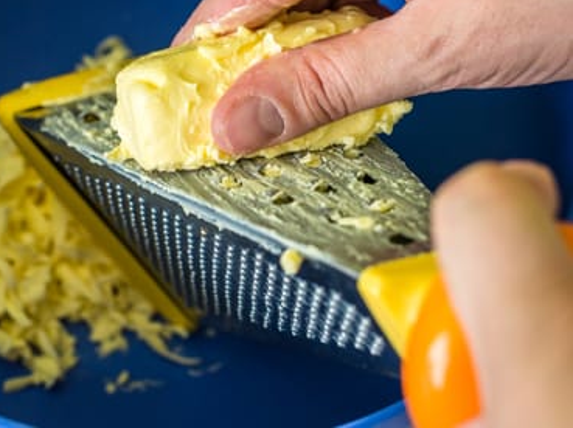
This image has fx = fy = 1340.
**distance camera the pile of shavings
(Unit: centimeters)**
48.9 centimeters, roughly.

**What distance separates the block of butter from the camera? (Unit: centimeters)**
About 38.6 centimeters from the camera.

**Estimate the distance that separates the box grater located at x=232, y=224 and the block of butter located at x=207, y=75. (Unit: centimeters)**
About 4.8 centimeters.

